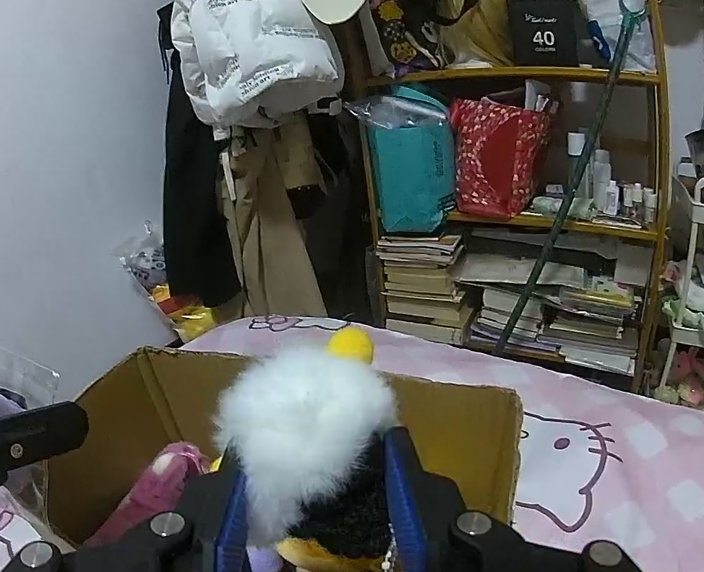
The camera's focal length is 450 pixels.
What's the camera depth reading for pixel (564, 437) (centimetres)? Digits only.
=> 31.0
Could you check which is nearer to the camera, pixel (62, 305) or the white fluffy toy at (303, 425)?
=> white fluffy toy at (303, 425)
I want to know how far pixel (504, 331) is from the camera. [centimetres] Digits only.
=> 86.4
